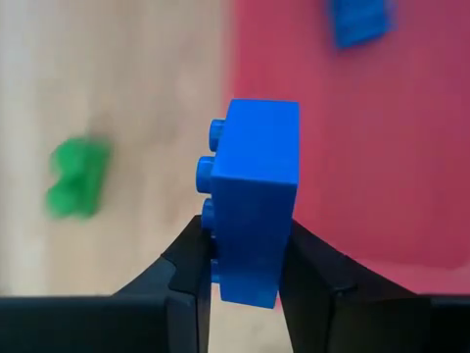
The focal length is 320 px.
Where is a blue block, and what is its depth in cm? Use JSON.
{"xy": [248, 176], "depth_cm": 7.1}
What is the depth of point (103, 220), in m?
0.277
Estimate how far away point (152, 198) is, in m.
0.266
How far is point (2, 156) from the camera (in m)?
0.287
